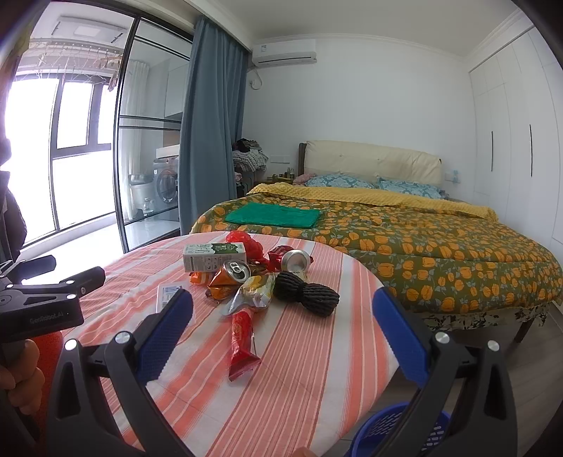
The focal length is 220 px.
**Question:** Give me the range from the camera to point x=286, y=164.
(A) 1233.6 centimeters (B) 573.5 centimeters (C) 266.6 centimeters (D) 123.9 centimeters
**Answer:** C

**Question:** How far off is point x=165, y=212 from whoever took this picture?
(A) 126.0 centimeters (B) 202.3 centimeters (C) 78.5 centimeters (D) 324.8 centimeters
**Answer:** B

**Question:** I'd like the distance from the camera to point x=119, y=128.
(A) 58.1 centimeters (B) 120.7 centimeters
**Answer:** B

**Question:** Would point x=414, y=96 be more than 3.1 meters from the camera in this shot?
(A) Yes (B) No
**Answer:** B

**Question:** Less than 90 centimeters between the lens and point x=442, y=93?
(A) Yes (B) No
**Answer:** B

